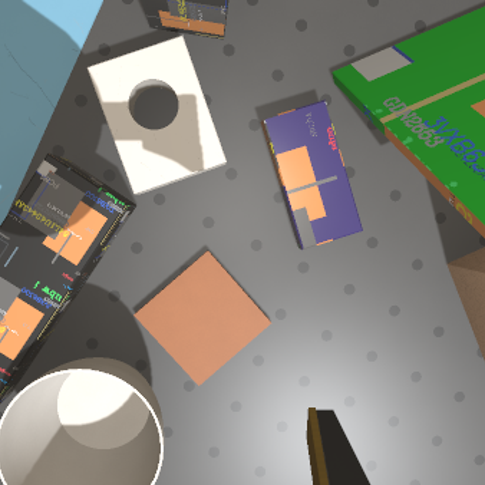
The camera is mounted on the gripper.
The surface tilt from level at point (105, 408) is 0 degrees.
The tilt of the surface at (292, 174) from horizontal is 0 degrees.
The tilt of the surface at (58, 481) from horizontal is 79 degrees.
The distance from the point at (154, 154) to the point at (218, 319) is 3.5 in.
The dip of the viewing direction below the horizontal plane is 85 degrees.
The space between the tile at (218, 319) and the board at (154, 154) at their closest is 1.5 in.
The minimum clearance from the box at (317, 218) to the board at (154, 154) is 0.9 in.
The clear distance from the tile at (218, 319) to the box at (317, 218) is 1.4 in.
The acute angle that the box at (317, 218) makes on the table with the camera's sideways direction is 73 degrees.
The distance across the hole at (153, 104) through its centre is 0.9 in.
